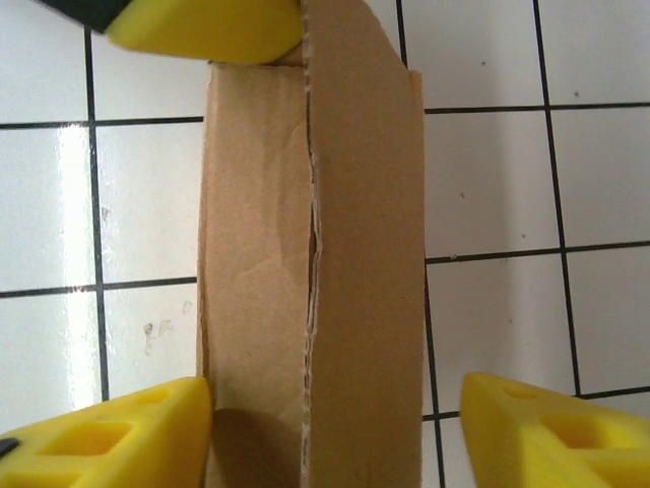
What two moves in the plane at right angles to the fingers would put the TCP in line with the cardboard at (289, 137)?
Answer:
The move is 1.0 cm left and 5.5 cm up.
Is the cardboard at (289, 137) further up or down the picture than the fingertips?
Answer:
The cardboard at (289, 137) is further up in the picture.
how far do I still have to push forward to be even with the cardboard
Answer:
Still 2.2 cm.
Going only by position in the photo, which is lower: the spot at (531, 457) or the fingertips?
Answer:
The spot at (531, 457) is lower in the photo.
